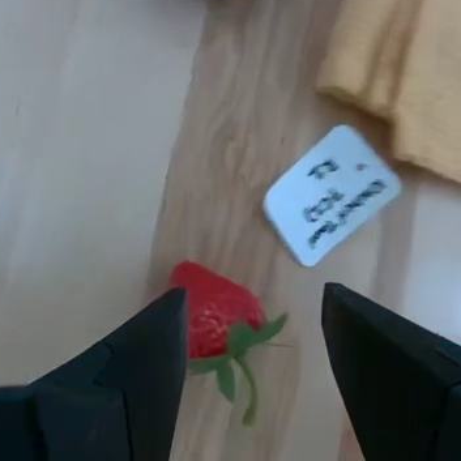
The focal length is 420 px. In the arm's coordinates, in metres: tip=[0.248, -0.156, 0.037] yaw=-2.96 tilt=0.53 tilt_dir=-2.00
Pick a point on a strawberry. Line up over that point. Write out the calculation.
Strawberry: at (213, 312)
Spot straight below the gripper: (228, 298)
Error right in the picture ≈ -0.005 m
Error up in the picture ≈ -0.004 m
Picture right, in the arm's axes = (cos(yaw), sin(yaw)) = (cos(-2.96), sin(-2.96)) = (-0.984, -0.181)
Picture up, in the arm's axes = (-sin(yaw), cos(yaw)) = (0.181, -0.984)
Move = error right × picture right + error up × picture up = -0.005 × (-0.984, -0.181) + (-0.004) × (0.181, -0.984) = (0.004, 0.005) m
Target = tip + move = (0.248, -0.156) + (0.004, 0.005) = (0.252, -0.151) m
Length of the move = √(0.004² + 0.005²) = 0.006 m
Lined up before the move (within 0.02 m)? 0.006 < 0.02, so yes
